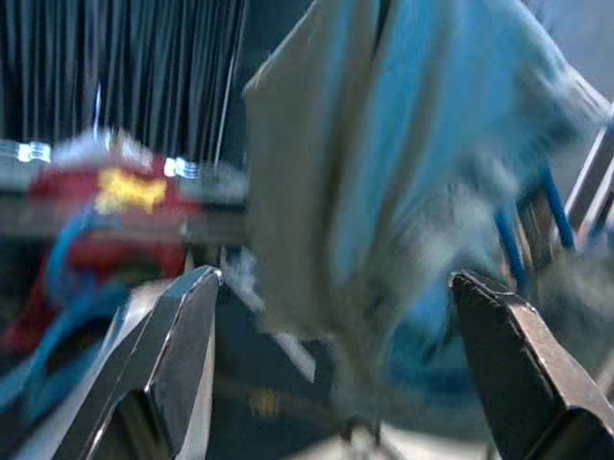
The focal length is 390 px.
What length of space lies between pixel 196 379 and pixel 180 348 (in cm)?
1.7

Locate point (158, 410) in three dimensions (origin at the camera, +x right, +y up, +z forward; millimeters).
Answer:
(-27, -33, 71)

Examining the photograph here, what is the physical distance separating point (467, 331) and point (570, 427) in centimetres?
3.4

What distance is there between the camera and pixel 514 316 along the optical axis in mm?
81

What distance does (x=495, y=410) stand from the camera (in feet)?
0.273

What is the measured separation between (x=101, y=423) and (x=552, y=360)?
80 millimetres

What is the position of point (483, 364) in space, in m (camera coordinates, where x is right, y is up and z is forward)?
(0.041, -0.031, 0.090)

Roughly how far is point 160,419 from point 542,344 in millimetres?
74

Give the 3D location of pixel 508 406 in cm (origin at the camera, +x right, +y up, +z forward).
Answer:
(4.1, -3.6, 7.9)

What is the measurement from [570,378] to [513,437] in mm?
18

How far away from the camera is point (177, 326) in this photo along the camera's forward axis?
0.079m

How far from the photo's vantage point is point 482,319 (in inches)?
3.61

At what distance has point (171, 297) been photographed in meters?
0.089

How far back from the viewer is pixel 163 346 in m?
0.073

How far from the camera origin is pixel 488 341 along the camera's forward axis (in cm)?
8.8

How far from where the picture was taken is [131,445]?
2.78 inches

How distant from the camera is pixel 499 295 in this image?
0.291ft
